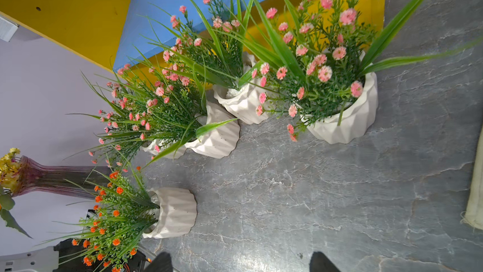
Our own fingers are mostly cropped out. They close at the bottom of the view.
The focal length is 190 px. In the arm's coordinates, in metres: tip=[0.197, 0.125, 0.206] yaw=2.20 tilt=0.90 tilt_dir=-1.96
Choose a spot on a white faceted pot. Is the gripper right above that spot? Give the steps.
White faceted pot: at (242, 104)
Spot straight below the gripper: (322, 232)
Error right in the image ~ -0.084 m
Error up in the image ~ 0.173 m
Image right, in the arm's axes = (cos(yaw), sin(yaw)) = (cos(2.20), sin(2.20)) = (-0.589, 0.808)
Image up, in the arm's axes = (-sin(yaw), cos(yaw)) = (-0.808, -0.589)
Move = error right * image right + error up * image up = -0.084 * (-0.589, 0.808) + 0.173 * (-0.808, -0.589) = (-0.090, -0.170) m
New position = tip + move = (0.197, 0.125) + (-0.090, -0.170) = (0.107, -0.045) m
Distance to move = sqrt((-0.090)**2 + (-0.170)**2) = 0.192 m
Lined up (within 0.02 m)? 0.192 >= 0.02, so no
